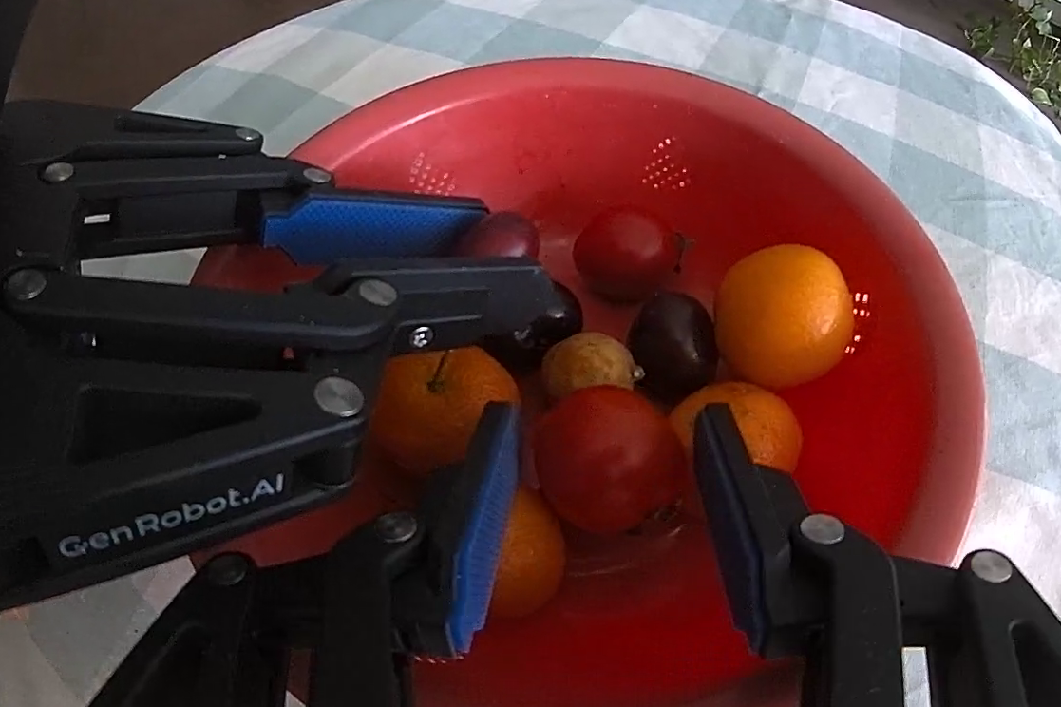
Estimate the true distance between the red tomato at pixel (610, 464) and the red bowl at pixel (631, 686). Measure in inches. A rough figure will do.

Close to 2in.

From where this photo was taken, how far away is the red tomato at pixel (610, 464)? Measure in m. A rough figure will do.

Looks like 0.12m.

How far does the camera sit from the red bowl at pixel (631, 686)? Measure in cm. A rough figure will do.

Roughly 9cm.

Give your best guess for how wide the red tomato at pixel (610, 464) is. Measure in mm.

Something like 31mm.

